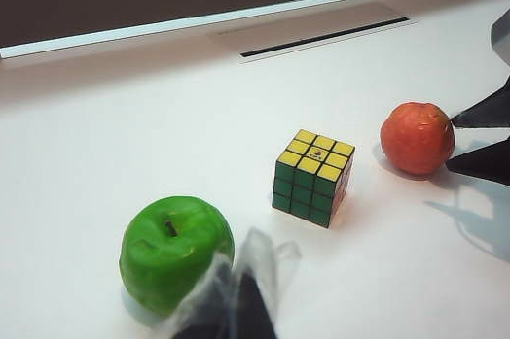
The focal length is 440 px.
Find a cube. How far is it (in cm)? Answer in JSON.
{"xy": [312, 168], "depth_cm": 38.3}
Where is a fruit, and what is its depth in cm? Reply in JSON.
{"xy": [417, 132], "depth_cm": 44.4}
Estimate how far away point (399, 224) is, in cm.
41.4
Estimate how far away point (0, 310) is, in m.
0.317
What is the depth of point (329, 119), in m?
0.550
